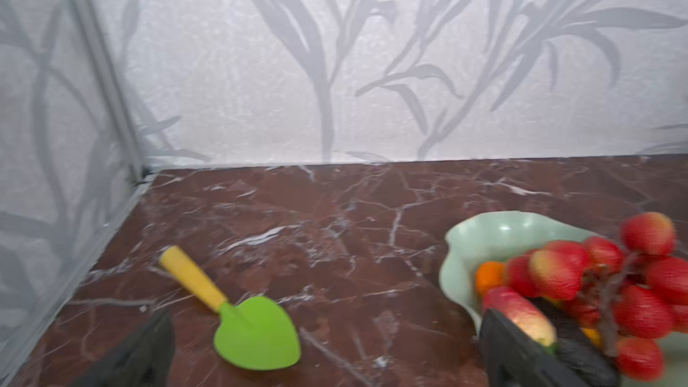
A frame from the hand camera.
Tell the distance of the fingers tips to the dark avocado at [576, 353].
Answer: 0.320 metres.
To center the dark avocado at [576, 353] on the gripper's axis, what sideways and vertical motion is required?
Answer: Right by 0.231 metres, down by 0.193 metres.
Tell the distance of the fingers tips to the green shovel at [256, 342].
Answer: 0.282 metres.
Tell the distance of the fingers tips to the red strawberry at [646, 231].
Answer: 0.351 metres.
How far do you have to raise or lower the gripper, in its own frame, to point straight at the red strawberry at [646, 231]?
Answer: Down by 0.101 metres.
